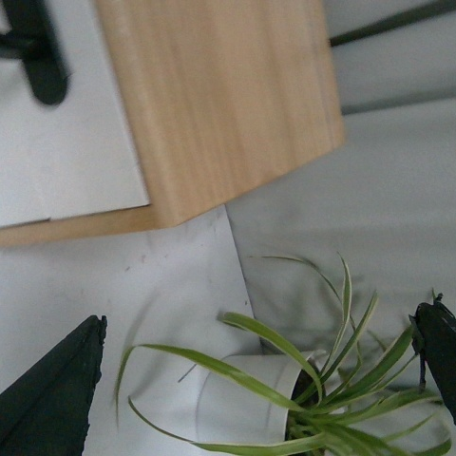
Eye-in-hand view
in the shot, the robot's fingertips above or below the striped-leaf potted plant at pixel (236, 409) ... above
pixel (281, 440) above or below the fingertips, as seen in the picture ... below
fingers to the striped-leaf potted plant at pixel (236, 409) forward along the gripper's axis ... 19.6 cm
